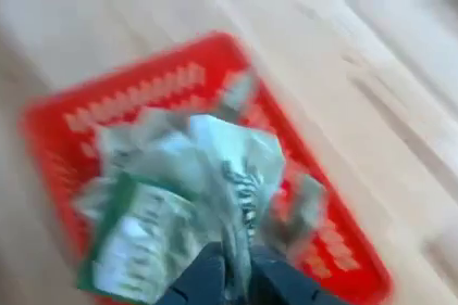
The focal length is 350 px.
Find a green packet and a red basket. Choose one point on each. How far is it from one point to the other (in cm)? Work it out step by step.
Green packet: at (145, 245), depth ≈ 14.2 cm
Red basket: at (178, 80), depth ≈ 19.2 cm
Offset across the image ≈ 8.4 cm
Depth offset = 19.2 − 14.2 = 5.0 cm
Distance = √(offset across the image² + depth offset²) = √(8.4² + 5.0²) = 9.8 cm
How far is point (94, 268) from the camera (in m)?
0.142
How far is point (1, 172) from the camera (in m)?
0.213
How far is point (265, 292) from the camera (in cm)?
8.1
